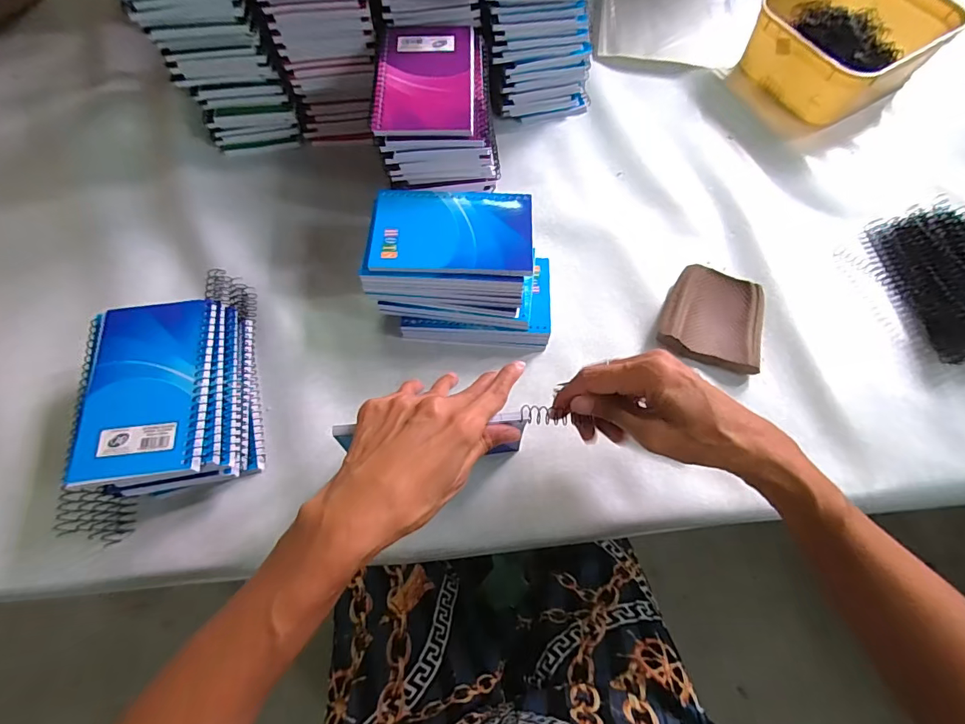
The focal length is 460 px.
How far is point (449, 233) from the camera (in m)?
0.375
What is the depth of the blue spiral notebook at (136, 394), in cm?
32.8
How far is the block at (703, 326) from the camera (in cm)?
41.5
